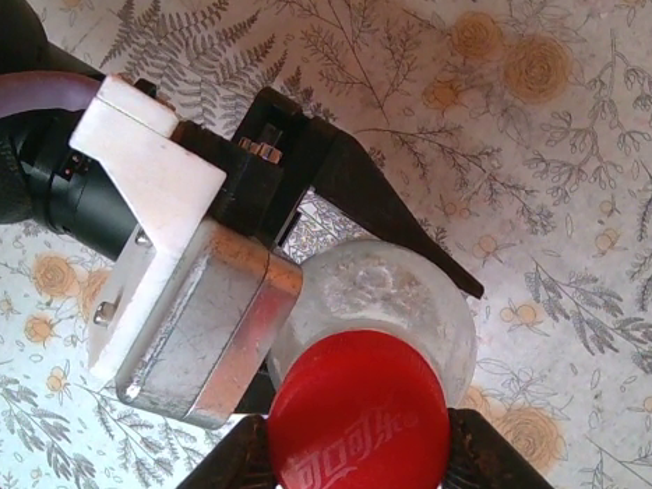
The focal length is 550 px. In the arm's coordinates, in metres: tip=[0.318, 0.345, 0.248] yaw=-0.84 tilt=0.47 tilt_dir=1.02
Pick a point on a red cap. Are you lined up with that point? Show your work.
Red cap: at (358, 429)
Going straight down, the gripper lands at: (359, 438)
Offset right in the image ≈ 0.001 m
Offset up in the image ≈ 0.004 m
Image right, in the arm's axes = (cos(yaw), sin(yaw)) = (cos(-0.84), sin(-0.84)) = (0.667, -0.745)
Image up, in the arm's axes = (-sin(yaw), cos(yaw)) = (0.745, 0.667)
Move = offset right × image right + offset up × image up = 0.001 × (0.667, -0.745) + 0.004 × (0.745, 0.667) = (0.004, 0.002) m
Goal = tip + move = (0.318, 0.345) + (0.004, 0.002) = (0.322, 0.347) m
Distance to move = √(0.004² + 0.002²) = 0.004 m
Lined up (within 0.02 m)? 0.004 < 0.02, so yes
